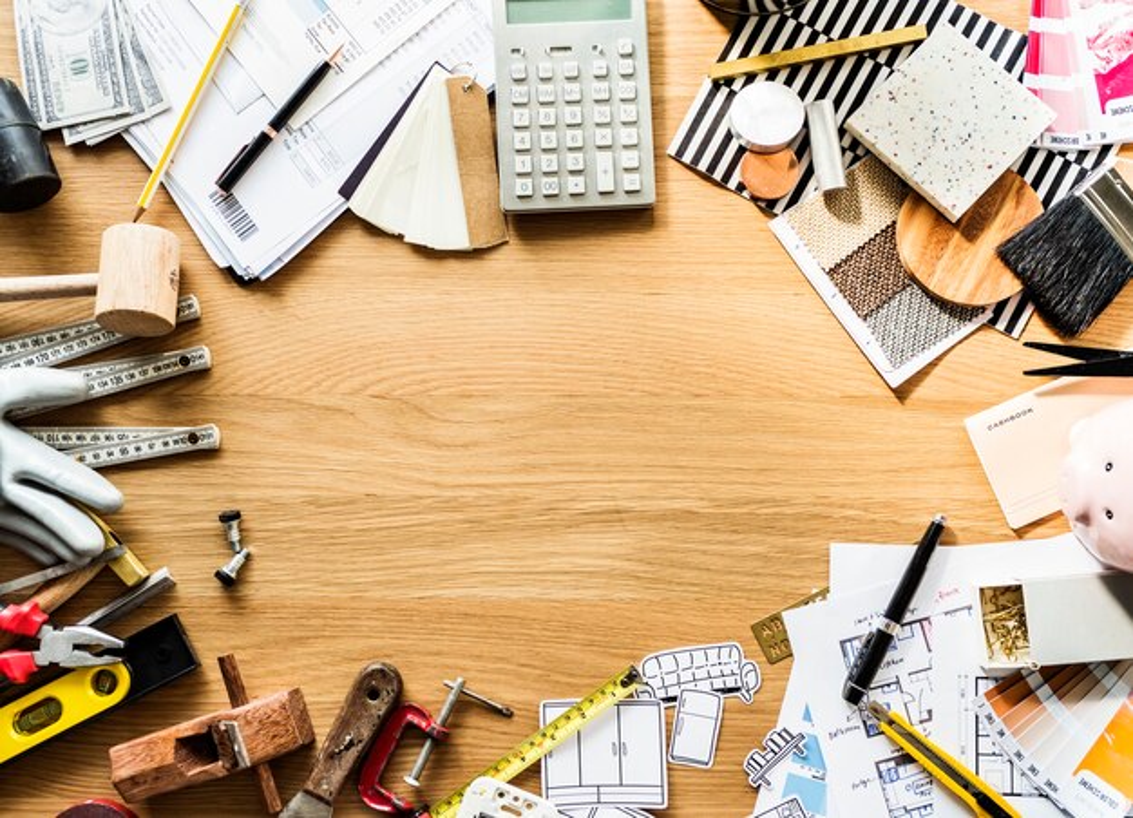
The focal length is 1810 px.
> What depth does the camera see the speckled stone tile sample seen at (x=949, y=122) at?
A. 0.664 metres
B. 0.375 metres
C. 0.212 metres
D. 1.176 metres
D
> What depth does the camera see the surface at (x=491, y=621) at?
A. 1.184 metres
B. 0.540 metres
A
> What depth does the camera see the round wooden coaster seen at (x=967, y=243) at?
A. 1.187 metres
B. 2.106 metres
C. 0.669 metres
A
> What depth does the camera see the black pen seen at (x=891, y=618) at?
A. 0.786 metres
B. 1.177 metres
B
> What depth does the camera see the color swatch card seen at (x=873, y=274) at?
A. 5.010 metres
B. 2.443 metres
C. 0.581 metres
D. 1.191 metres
D
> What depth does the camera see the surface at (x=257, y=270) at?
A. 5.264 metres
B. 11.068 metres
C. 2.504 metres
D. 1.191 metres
D
